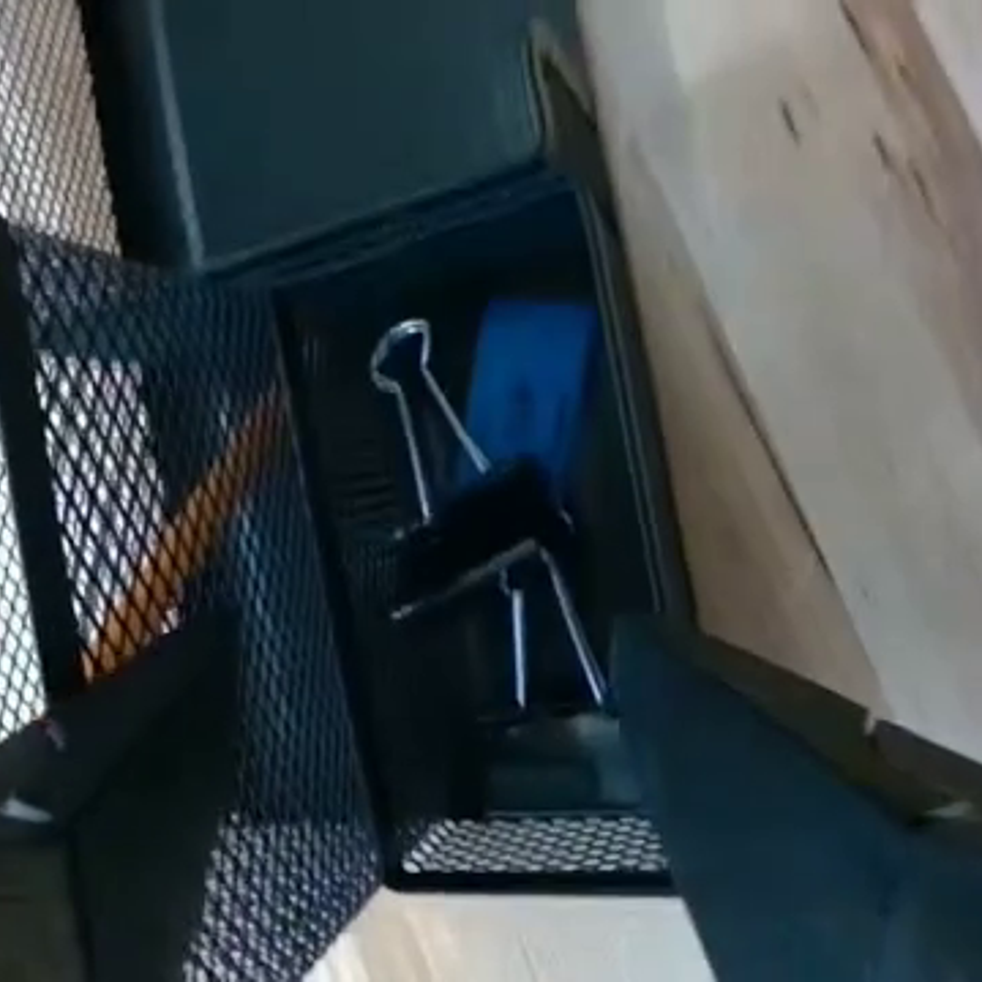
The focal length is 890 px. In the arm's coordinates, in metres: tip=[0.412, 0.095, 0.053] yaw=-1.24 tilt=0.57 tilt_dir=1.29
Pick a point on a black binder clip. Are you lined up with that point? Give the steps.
Black binder clip: at (473, 533)
Where the gripper would land: (568, 592)
Error right in the image ≈ -0.016 m
Error up in the image ≈ 0.011 m
Image right, in the arm's axes = (cos(yaw), sin(yaw)) = (cos(-1.24), sin(-1.24)) = (0.325, -0.946)
Image up, in the arm's axes = (-sin(yaw), cos(yaw)) = (0.946, 0.325)
Move = error right × image right + error up × image up = -0.016 × (0.325, -0.946) + 0.011 × (0.946, 0.325) = (0.005, 0.019) m
Target = tip + move = (0.412, 0.095) + (0.005, 0.019) = (0.417, 0.114) m
Length of the move = √(0.005² + 0.019²) = 0.01965 m
Lined up (within 0.02 m)? 0.01965 < 0.02, so yes
